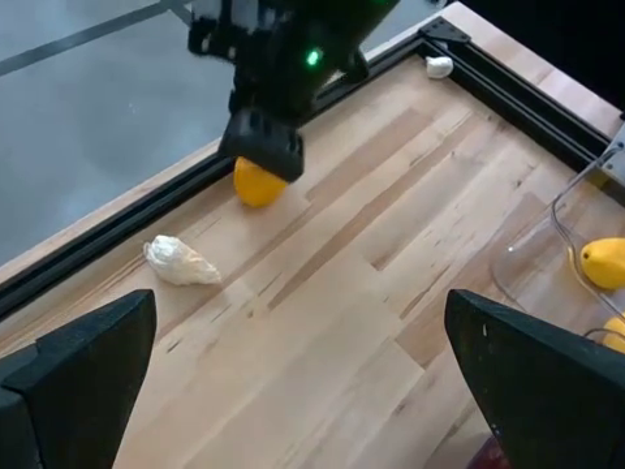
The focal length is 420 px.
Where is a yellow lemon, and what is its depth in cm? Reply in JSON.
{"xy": [259, 188], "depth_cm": 41.2}
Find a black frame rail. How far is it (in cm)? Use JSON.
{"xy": [574, 142], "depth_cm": 55.4}
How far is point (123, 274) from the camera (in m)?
0.378
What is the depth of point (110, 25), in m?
1.838
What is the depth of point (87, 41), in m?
1.771
